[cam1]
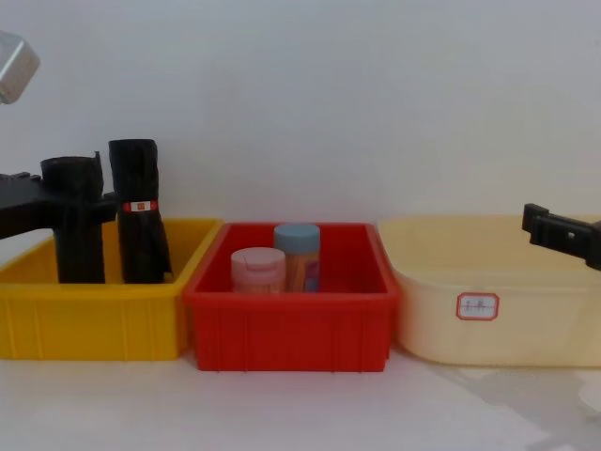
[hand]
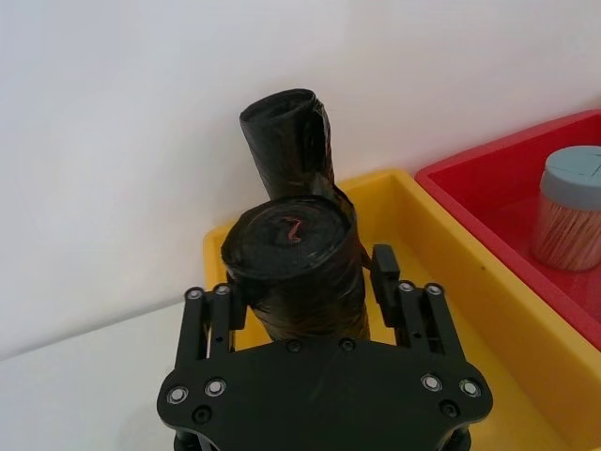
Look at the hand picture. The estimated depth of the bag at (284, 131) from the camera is 8.4 in.
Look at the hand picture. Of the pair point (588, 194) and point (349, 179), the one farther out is point (349, 179).
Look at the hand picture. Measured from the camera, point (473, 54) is 11.3 in away.
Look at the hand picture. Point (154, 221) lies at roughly 11.6 in from the camera.
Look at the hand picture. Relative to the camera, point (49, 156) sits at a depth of 9.4 in.
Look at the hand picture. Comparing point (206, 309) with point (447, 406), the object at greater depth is point (206, 309).
